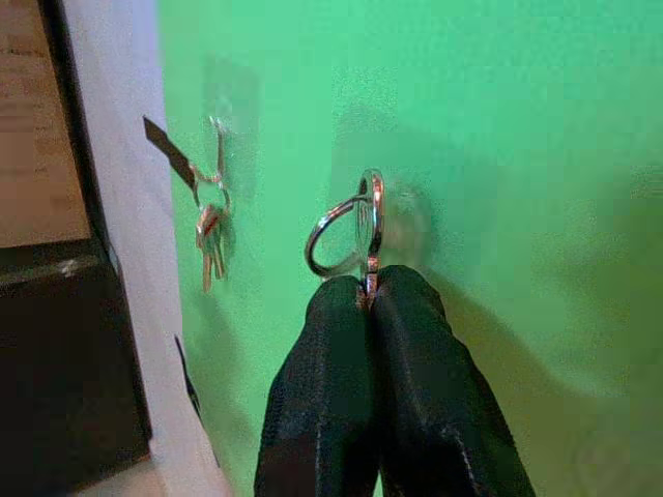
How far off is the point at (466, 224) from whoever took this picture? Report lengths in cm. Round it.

About 9 cm.

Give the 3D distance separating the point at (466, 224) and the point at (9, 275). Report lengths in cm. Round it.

About 67 cm.

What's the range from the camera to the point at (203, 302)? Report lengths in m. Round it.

About 0.27 m.

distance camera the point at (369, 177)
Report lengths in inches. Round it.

About 4 in.

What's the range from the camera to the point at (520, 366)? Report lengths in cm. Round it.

About 9 cm.

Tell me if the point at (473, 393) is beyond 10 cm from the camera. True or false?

False.

